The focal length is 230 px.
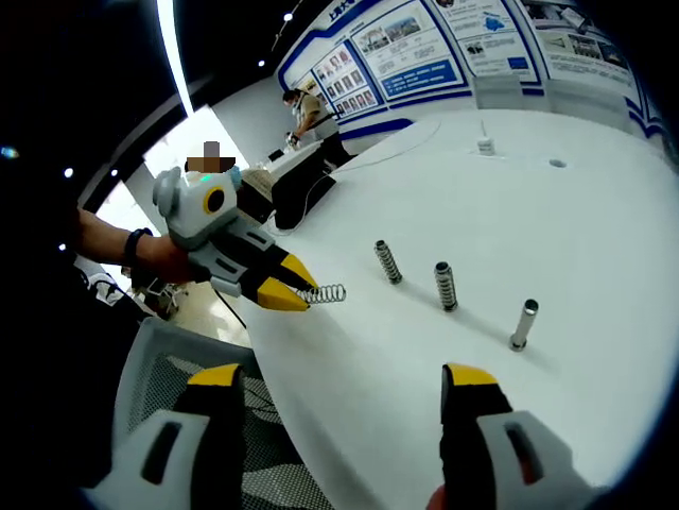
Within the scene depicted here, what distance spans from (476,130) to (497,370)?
697 mm

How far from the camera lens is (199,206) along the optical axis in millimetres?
167

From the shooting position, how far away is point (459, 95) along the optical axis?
150.9cm

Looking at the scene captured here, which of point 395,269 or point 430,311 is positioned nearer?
point 430,311

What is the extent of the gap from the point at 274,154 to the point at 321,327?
331.0cm

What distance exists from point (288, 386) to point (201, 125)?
485.6cm

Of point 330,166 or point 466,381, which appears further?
point 330,166

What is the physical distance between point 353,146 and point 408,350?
3.949 m

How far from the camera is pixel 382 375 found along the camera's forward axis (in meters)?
0.186

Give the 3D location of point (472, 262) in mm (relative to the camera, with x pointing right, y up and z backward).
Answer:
(147, 0, -225)

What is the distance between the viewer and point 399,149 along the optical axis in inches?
25.40

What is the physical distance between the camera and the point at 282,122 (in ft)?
12.736

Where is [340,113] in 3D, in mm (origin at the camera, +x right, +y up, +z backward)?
(-61, 2463, -3077)

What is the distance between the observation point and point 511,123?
0.461 metres

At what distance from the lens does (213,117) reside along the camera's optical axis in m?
3.158

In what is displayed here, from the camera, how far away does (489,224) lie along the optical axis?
24.9 cm

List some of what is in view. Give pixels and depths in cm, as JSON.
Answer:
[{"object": "loose spring", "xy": [327, 294], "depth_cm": 20.7}]

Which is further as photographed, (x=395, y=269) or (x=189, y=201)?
(x=395, y=269)
